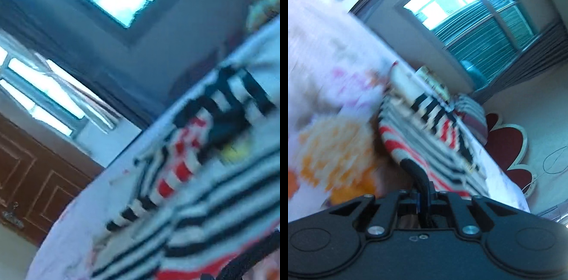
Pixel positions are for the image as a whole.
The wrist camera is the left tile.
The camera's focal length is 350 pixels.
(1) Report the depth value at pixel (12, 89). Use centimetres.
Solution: 450.8 cm.
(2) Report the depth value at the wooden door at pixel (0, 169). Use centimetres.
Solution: 254.5 cm.
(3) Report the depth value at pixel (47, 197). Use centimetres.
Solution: 263.3 cm.
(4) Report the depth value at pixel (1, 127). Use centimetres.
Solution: 273.2 cm.
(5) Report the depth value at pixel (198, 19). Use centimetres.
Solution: 200.1 cm.
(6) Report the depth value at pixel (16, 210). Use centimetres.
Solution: 245.2 cm.
